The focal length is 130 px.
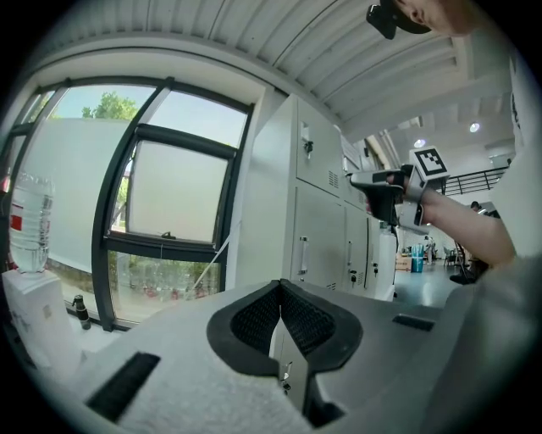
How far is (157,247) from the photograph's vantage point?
66.5 centimetres

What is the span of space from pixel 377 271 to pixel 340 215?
47.0cm

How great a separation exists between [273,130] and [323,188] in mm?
369

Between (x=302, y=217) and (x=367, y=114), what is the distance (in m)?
1.94

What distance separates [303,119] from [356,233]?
0.57 metres

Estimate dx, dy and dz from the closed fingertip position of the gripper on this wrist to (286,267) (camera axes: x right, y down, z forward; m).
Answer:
(0.026, 0.082, 0.218)

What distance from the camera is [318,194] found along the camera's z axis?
42.5 centimetres

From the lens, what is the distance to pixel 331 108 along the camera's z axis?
1311 mm

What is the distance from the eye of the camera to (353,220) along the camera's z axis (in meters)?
0.56

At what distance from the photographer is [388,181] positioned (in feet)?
0.61

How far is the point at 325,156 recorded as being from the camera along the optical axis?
48.7cm

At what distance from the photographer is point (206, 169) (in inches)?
38.49

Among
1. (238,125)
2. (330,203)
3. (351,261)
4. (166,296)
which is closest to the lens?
(330,203)

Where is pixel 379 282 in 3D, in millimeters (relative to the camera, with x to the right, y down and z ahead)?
(813, 508, 754)

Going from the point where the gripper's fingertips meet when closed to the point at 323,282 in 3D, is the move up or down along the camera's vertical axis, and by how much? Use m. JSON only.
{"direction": "down", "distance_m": 0.175}

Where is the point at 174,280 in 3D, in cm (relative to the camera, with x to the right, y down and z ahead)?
(-74.1, 47.0, 74.8)

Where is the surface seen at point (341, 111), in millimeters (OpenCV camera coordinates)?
(916, -1432, 1323)

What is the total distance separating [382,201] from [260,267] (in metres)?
0.40

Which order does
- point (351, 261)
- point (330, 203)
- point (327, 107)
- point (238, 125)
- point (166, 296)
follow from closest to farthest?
point (330, 203) → point (351, 261) → point (166, 296) → point (238, 125) → point (327, 107)

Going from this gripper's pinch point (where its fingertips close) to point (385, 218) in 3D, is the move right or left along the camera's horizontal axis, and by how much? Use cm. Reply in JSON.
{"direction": "right", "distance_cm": 23.9}

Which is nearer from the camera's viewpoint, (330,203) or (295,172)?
(295,172)

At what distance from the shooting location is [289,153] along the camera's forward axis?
38.3 centimetres

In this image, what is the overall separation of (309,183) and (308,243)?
19.6cm

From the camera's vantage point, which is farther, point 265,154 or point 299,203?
point 265,154

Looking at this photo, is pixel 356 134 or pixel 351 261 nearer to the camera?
pixel 351 261

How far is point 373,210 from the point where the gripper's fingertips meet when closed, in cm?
27.2

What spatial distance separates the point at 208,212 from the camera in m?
0.99
